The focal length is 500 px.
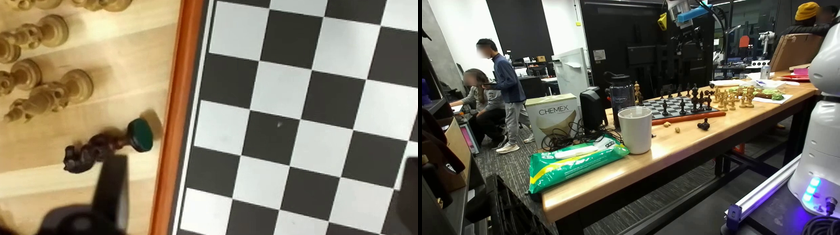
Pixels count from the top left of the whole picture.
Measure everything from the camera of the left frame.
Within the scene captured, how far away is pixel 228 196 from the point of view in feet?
1.379

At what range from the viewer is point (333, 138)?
1.279 ft

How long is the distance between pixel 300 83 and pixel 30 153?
10.45 inches

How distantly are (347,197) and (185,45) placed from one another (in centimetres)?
17.6

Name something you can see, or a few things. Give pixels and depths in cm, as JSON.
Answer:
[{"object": "wooden-edged chessboard", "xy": [301, 146], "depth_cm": 39.6}]

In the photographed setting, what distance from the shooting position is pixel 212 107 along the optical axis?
0.402 metres

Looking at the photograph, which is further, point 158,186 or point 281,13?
point 158,186

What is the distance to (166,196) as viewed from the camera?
435 mm

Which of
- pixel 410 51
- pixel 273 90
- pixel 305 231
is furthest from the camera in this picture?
pixel 305 231

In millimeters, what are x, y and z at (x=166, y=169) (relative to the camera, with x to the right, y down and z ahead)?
(-37, 45, 429)

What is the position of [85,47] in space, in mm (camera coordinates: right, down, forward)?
(-109, -62, 429)

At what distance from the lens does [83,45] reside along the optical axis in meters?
0.429

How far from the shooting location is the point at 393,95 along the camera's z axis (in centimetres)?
37.3

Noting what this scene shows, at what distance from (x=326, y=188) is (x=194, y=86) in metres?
0.133

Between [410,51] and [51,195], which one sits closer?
[410,51]

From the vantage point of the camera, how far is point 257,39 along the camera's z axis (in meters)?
0.380

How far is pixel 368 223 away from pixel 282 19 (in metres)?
0.174

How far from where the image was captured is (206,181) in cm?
42.1
